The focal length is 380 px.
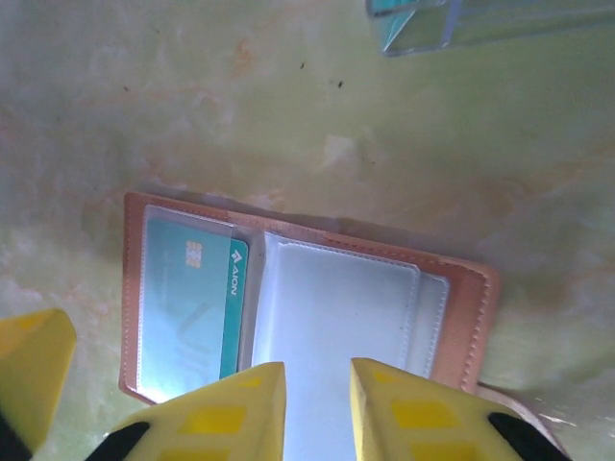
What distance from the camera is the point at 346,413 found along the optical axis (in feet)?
0.48

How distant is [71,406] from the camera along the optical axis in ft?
0.73

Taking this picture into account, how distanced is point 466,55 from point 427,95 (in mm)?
16

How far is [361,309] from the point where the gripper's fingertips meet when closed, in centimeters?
4.9

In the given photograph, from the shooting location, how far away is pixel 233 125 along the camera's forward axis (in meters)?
0.15

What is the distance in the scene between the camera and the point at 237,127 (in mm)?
151

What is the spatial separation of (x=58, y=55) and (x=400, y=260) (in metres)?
0.20

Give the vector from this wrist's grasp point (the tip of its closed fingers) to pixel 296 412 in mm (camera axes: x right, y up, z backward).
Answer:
(-8, -39, -63)

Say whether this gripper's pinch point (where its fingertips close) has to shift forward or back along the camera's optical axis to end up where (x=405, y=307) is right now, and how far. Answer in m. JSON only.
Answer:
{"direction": "forward", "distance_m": 0.039}

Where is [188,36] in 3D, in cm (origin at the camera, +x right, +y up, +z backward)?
(-5.1, 8.2, -15.6)

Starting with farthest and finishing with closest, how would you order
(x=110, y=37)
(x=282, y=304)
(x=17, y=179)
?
(x=17, y=179) > (x=110, y=37) > (x=282, y=304)

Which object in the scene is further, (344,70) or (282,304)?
(282,304)

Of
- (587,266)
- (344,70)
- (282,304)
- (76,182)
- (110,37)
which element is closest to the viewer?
(587,266)

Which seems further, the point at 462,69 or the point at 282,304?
the point at 282,304

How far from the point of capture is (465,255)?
0.12 m

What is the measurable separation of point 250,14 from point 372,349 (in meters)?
0.14

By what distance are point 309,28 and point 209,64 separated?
0.150 ft

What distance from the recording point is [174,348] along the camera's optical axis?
180 millimetres

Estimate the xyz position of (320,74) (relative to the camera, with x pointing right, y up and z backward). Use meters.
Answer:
(0.004, 0.056, -0.134)

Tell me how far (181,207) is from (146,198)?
0.02 meters

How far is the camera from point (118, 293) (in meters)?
0.19

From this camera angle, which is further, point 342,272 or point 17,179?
point 17,179

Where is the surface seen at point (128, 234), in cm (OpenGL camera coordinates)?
(-9.0, -0.2, -18.5)

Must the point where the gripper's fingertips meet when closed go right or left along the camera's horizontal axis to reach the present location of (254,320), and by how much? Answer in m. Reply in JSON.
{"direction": "left", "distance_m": 0.026}

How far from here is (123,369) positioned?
19.9 centimetres

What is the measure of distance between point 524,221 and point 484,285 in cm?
2.3

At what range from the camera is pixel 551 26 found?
0.10 m
